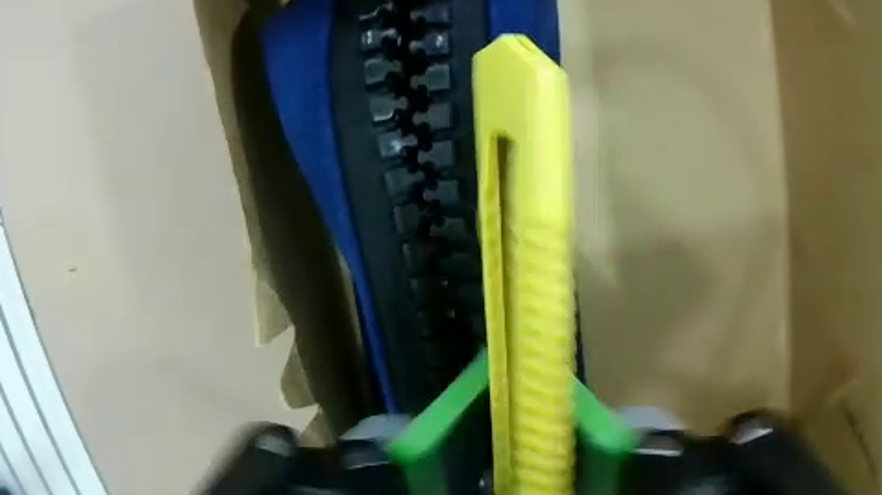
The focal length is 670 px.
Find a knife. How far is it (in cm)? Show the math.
Position in the image: (526, 283)
Edge pixels: (485, 316), (573, 312)
Size in the image = √((573 − 485)² + (316 − 312)²) = 88 px
True size ≈ 1.5 cm
Distance = focal length × true size ÷ size in the image = 670 × 1.5 ÷ 88 = 11.4 cm
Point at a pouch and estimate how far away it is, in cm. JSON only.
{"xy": [313, 96], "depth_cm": 14.9}
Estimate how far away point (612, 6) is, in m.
0.23
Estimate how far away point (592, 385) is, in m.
0.26
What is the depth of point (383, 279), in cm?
15.6
